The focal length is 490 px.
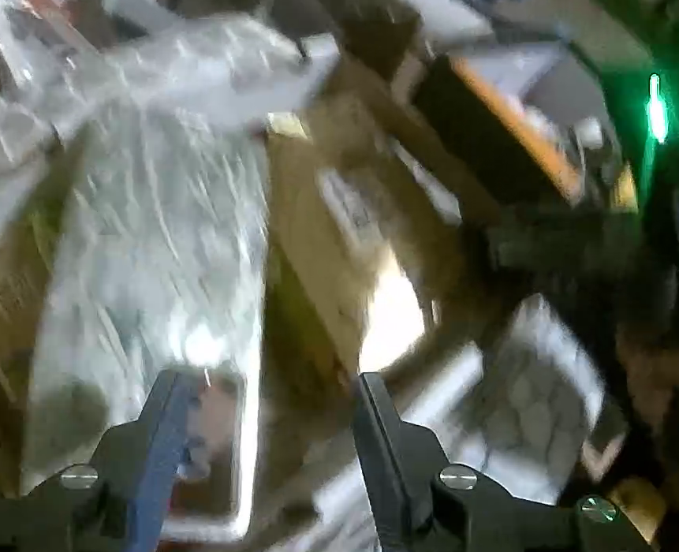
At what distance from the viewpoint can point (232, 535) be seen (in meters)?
0.139

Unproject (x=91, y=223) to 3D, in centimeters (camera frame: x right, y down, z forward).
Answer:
(-8.9, -1.9, 15.9)

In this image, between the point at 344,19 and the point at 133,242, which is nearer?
the point at 133,242

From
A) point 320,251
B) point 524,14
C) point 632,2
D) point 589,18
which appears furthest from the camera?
point 632,2

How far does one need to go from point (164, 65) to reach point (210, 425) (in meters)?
0.256

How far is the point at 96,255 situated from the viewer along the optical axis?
154 millimetres

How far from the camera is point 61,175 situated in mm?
180

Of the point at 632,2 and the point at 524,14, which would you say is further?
the point at 632,2

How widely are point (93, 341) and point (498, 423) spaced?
0.218 meters

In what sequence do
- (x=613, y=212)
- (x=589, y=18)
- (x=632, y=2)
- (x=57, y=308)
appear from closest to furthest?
(x=57, y=308), (x=613, y=212), (x=589, y=18), (x=632, y=2)

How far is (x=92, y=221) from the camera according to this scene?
159mm

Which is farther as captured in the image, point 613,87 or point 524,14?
point 524,14

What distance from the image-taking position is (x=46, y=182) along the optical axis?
0.592ft

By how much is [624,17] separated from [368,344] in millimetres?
2493

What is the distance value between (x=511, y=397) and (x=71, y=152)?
0.267 m

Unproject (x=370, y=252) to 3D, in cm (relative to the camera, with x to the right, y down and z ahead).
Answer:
(1.3, -0.9, 19.9)

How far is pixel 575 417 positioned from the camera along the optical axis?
0.926 ft

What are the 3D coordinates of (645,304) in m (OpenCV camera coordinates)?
(0.126, 0.012, 0.170)

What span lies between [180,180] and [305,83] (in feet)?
0.406

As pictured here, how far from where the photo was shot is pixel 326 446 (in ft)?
0.693

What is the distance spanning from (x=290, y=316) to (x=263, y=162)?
0.069m

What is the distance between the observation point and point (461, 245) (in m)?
0.232

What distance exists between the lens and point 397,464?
85 mm
